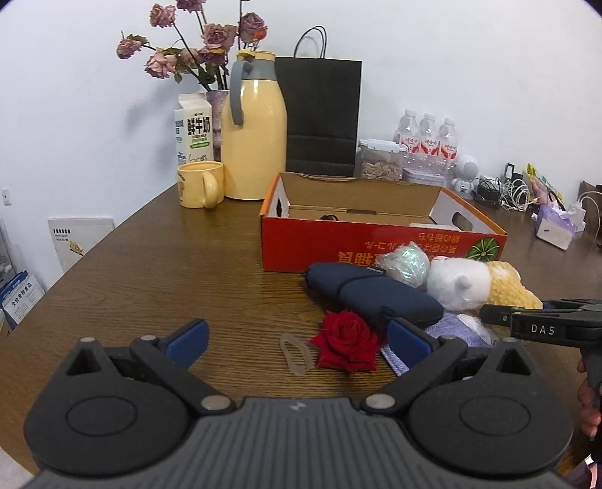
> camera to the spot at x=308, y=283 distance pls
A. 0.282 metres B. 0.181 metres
A.
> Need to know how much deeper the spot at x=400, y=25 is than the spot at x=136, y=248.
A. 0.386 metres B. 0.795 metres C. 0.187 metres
C.
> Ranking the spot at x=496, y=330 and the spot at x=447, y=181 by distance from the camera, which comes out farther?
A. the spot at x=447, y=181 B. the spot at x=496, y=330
A.
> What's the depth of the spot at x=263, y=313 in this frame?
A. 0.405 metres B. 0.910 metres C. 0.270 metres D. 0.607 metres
C.
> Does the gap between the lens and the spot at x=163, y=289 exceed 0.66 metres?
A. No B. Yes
A.
